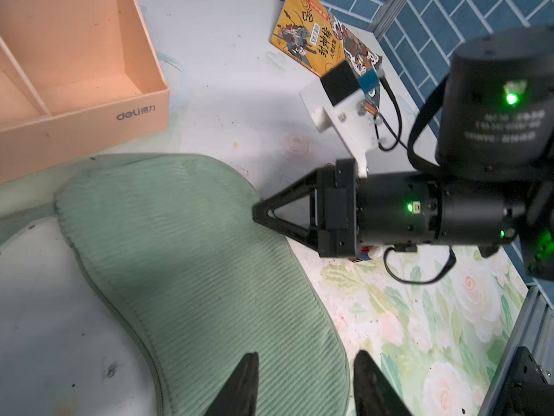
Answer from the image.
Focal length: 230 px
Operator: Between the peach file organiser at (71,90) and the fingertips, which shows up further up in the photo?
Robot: the peach file organiser at (71,90)
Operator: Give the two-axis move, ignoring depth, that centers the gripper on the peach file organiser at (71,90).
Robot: 19.7cm to the left / 9.1cm up
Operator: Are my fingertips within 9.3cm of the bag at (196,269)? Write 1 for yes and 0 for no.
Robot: 0
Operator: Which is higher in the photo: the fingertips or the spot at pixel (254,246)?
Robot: the spot at pixel (254,246)
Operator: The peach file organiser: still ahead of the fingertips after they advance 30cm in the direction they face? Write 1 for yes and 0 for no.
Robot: 0
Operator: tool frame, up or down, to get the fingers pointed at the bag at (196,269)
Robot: down
